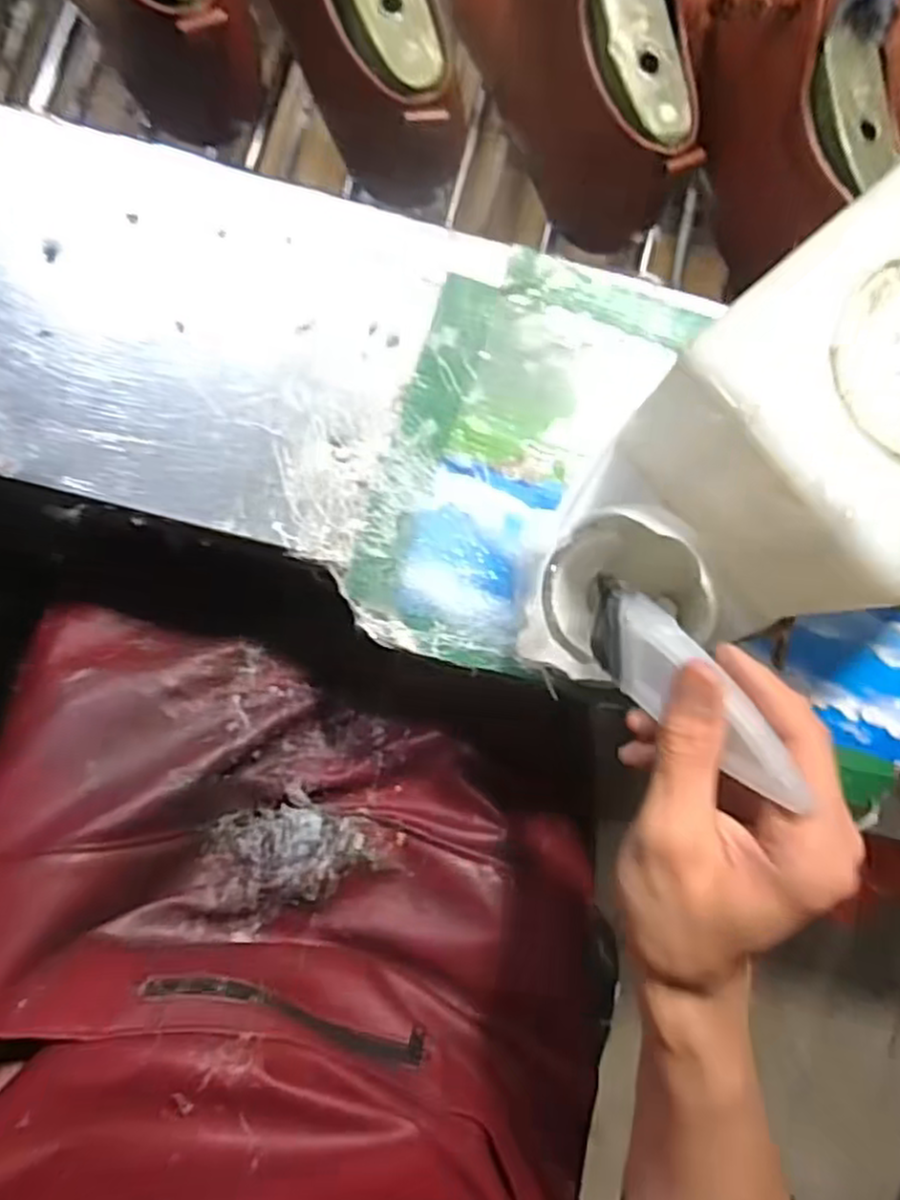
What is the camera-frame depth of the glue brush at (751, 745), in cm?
30.5
